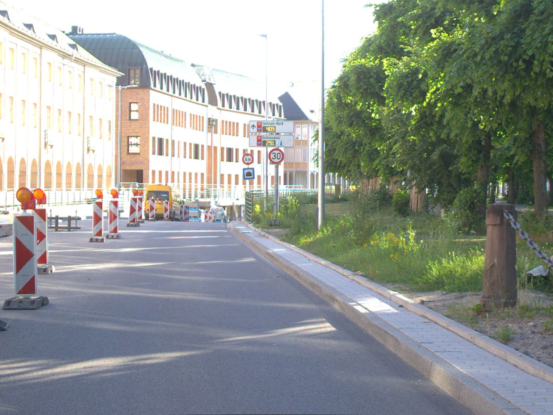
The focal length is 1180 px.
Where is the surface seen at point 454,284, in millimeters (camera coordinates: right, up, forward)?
(2214, -954, 14752)

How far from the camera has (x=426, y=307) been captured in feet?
42.2

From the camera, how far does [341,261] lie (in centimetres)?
2051

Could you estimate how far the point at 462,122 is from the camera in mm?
37225

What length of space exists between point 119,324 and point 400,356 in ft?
12.7

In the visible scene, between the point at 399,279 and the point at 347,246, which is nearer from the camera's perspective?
the point at 399,279

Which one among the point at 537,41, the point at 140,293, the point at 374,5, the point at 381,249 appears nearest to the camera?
the point at 140,293

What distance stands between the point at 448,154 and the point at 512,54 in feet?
66.9

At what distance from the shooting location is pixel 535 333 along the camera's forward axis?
10597 mm

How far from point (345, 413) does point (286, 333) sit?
426 centimetres

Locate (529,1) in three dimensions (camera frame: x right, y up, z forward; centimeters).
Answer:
(491, 396, 2306)

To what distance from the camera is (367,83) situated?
50933mm

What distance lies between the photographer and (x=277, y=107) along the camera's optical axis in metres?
56.2

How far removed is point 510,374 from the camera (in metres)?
8.83

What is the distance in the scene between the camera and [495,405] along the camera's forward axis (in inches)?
302

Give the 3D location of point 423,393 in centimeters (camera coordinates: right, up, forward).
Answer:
(111, -138, 893)

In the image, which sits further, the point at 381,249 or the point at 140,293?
the point at 381,249

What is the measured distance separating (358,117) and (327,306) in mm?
43980

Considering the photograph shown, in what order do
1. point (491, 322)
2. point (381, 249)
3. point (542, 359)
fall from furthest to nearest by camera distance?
point (381, 249) → point (491, 322) → point (542, 359)

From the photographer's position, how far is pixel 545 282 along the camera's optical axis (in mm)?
14194

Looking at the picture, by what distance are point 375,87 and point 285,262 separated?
28.0 metres

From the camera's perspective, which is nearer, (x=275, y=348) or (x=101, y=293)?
(x=275, y=348)

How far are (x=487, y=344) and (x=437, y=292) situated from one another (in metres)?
4.60
